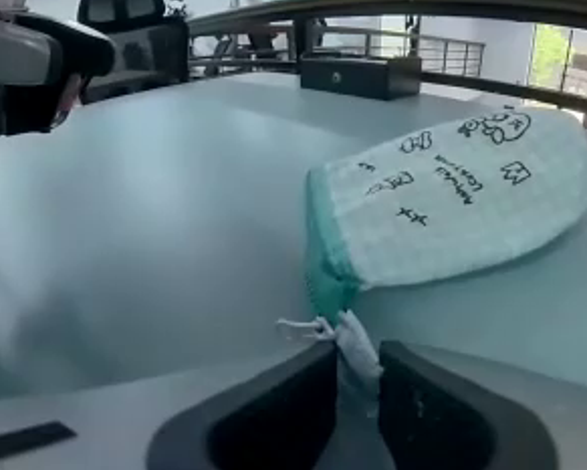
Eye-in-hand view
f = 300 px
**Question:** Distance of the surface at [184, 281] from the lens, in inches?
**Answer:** The depth is 7.4 inches.

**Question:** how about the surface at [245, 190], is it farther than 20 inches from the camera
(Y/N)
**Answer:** N

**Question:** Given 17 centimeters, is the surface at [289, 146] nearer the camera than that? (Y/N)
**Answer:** N

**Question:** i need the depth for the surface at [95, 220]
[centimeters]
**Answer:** 25.2 centimeters or so.

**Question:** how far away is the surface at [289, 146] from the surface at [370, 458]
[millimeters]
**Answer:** Around 332 millimeters, point to point.

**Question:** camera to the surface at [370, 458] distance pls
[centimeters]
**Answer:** I'd say 9.7 centimeters.

